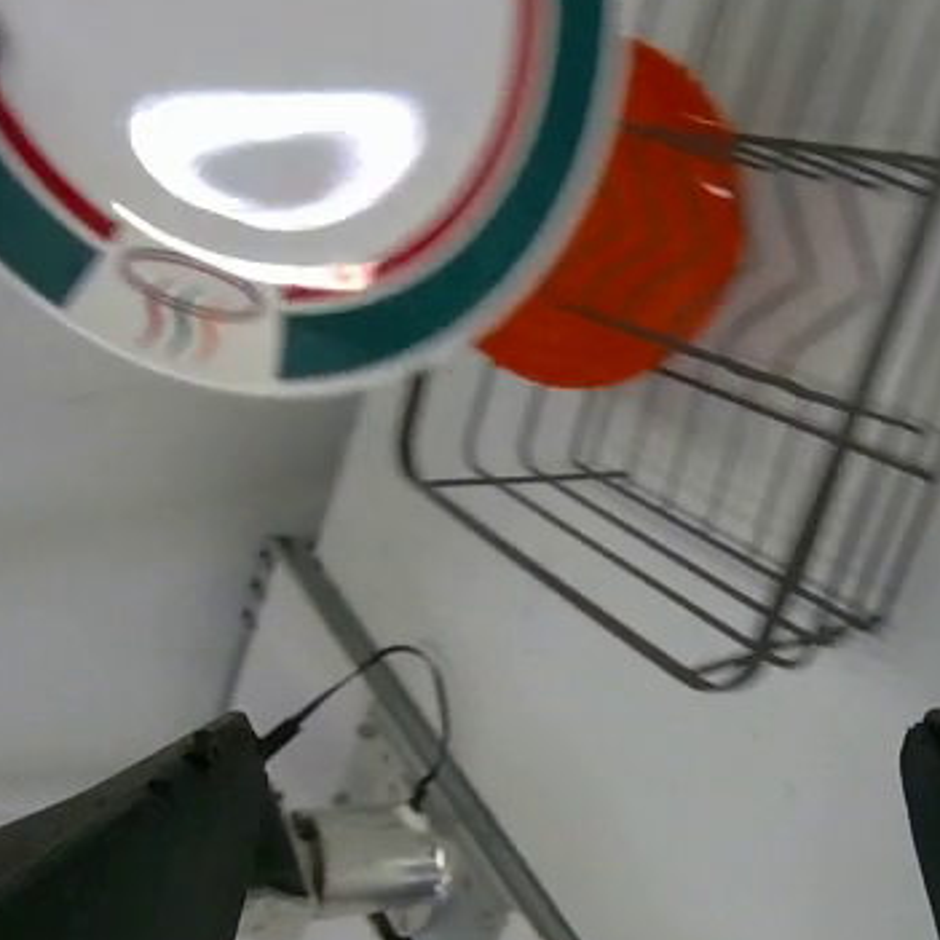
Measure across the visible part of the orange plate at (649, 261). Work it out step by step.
True size ≈ 14.0 cm
Edges: (566, 388), (713, 102)
Apparent size = √((713 − 566)² + (388 − 102)²) = 322 px
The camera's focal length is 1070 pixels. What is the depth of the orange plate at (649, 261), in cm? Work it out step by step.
Distance = focal length × true size ÷ apparent size = 1070 × 14.0 ÷ 322 = 46.5 cm
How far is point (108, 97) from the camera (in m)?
0.28
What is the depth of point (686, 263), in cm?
47.3
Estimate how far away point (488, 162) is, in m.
0.27
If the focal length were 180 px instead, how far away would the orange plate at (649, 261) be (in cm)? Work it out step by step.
Distance = focal length × true size ÷ apparent size = 180 × 14.0 ÷ 322 = 7.8 cm
